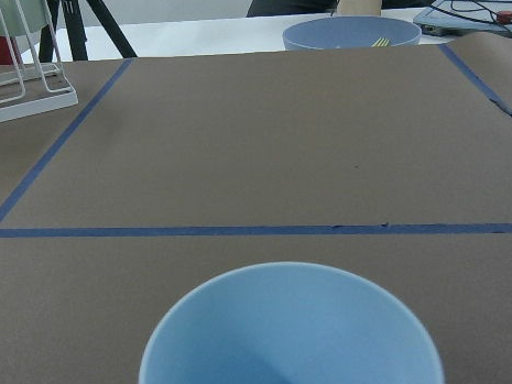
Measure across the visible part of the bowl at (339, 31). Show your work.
True span: about 19.8 cm
Edge pixels: (283, 34), (419, 29)
Apparent span = sqrt((419 - 283)^2 + (34 - 29)^2) = 136 px
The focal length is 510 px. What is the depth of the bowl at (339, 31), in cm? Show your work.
Distance from the camera = focal length * true span / apparent span = 510 * 19.8 / 136 = 74.2 cm
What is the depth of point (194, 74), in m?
0.613
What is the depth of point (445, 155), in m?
0.396
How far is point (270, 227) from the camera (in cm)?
33.4
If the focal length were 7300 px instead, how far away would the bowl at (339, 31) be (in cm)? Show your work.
Distance from the camera = focal length * true span / apparent span = 7300 * 19.8 / 136 = 1062.8 cm
